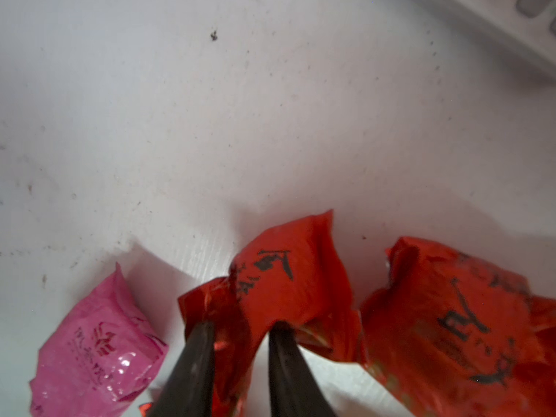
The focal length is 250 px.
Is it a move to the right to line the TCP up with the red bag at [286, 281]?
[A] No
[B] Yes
B

